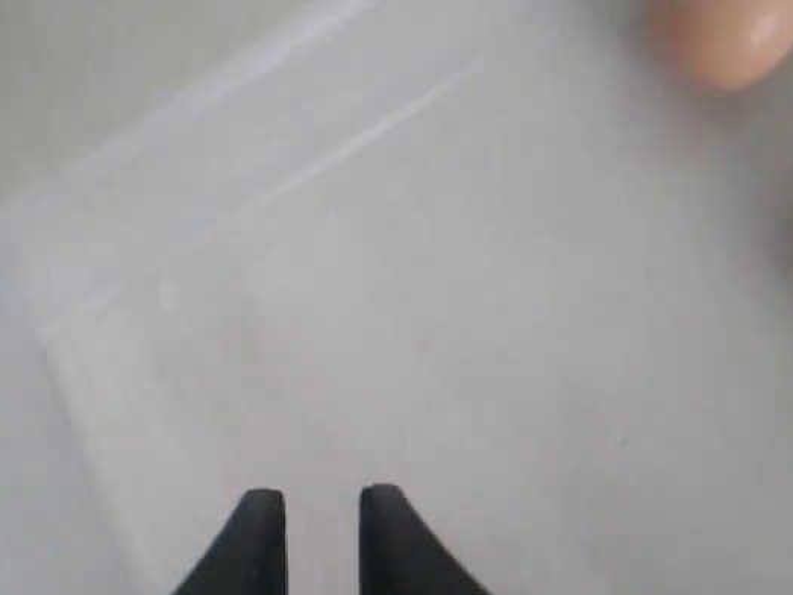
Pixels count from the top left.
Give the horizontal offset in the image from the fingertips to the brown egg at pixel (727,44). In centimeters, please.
Right: 11.6 cm
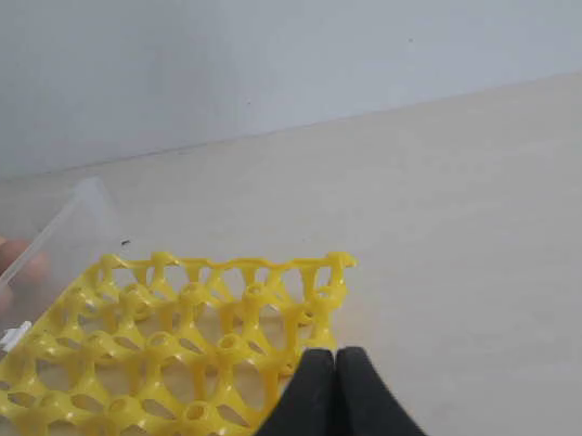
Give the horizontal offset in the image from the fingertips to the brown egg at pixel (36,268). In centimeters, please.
Left: 21.3 cm
